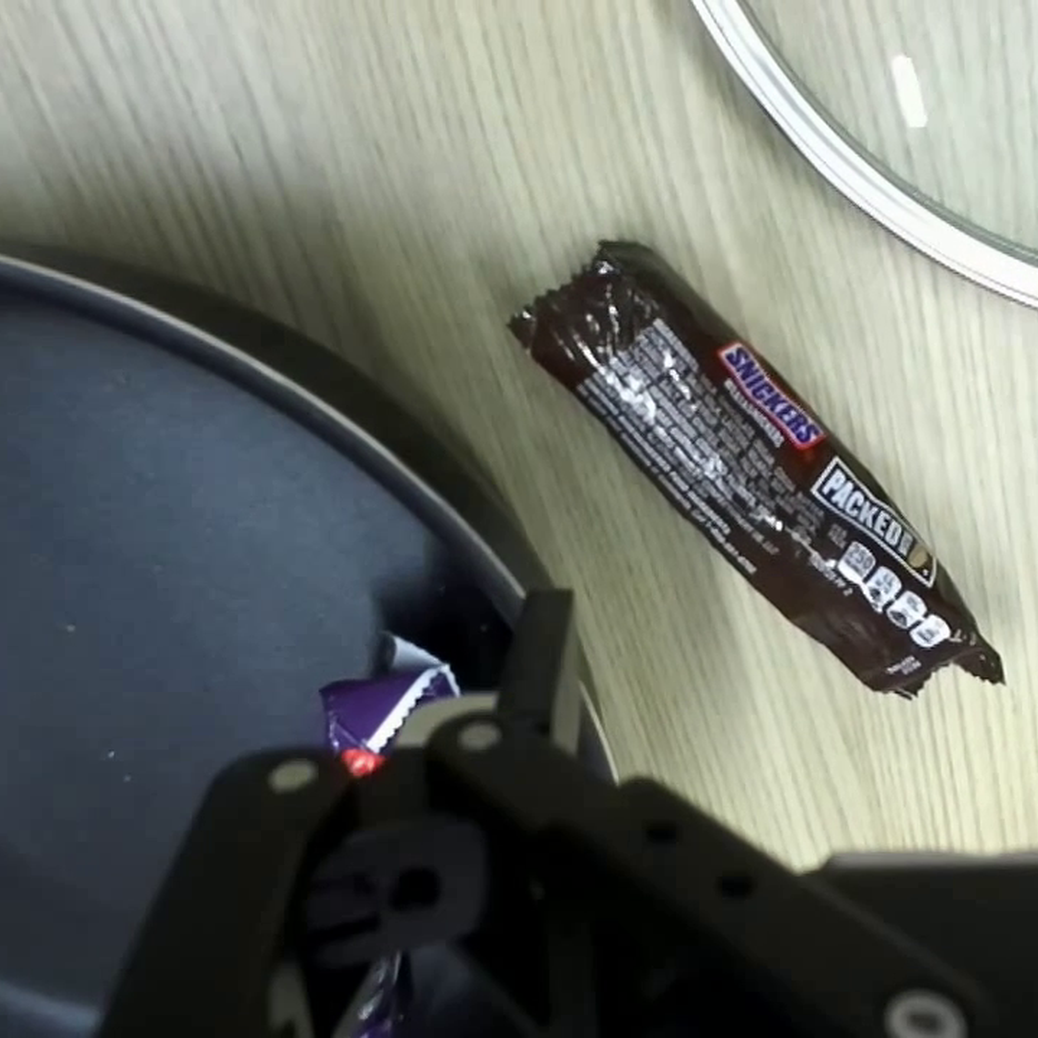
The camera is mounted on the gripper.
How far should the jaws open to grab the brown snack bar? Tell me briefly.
About 3.7 cm across.

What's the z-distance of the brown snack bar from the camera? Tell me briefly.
Maybe 22.1 cm.

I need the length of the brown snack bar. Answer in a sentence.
I make the brown snack bar about 12.3 cm.

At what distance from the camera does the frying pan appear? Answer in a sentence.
It's 25.7 cm away.

